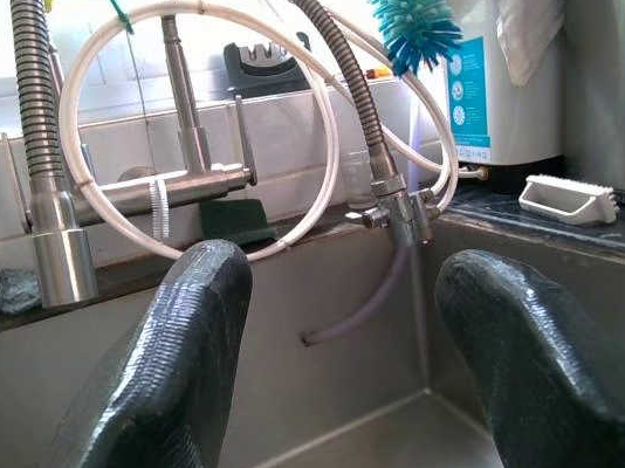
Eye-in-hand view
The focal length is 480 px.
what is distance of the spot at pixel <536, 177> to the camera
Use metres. It's about 0.400 m away.
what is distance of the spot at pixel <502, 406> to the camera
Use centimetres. It's about 7.8 cm away.
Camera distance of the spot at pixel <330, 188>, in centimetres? It's roughly 46.5 cm from the lens.
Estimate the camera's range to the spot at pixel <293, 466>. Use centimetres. 46.7 cm from the camera.
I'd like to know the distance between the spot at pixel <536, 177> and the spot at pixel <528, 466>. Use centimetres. Best guess: 37.5 cm.
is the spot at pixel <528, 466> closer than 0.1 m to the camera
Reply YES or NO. YES
